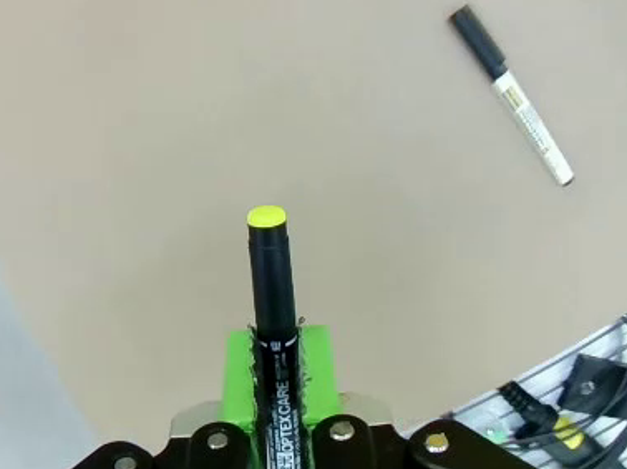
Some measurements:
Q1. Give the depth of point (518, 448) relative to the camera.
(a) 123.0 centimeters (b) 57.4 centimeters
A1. b

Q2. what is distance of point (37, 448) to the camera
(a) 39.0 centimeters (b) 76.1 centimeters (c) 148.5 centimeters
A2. c

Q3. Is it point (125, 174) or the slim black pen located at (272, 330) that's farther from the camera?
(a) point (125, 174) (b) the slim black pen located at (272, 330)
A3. a

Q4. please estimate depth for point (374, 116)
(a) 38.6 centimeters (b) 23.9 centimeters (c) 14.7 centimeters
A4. a

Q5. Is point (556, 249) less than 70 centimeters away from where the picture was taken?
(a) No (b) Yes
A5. b

